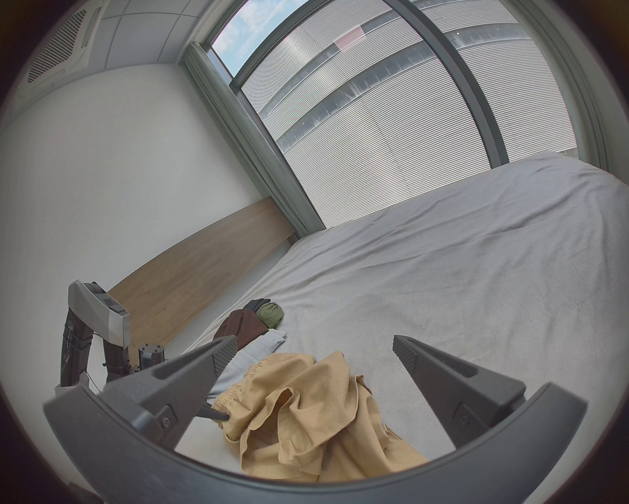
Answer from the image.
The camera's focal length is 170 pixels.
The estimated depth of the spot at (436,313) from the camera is 26.4 cm.
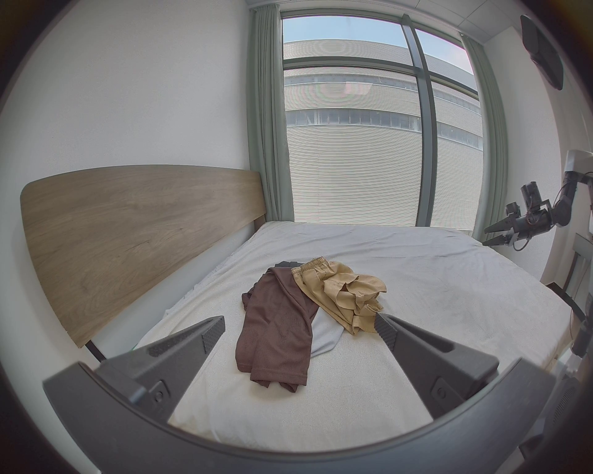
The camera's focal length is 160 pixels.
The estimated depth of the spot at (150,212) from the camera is 41.7 cm.
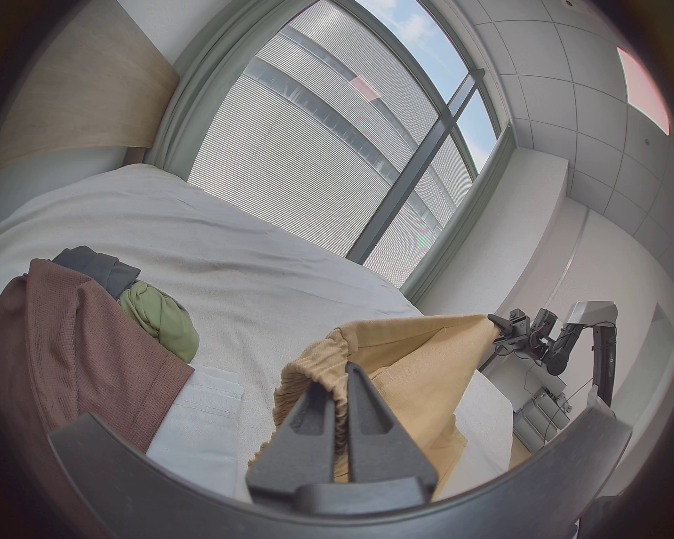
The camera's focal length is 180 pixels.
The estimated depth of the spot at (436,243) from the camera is 176.6 cm.
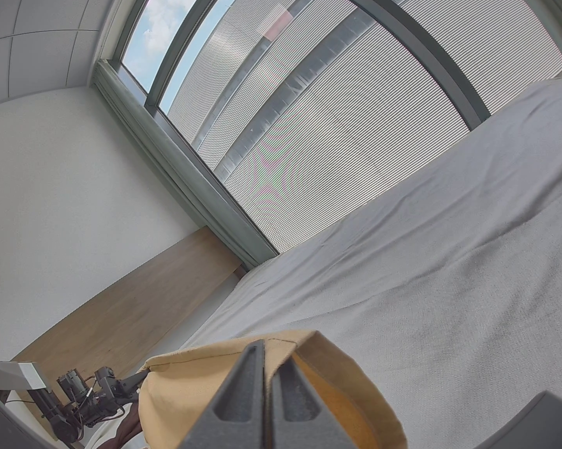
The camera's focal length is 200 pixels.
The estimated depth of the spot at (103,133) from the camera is 124.1 cm.
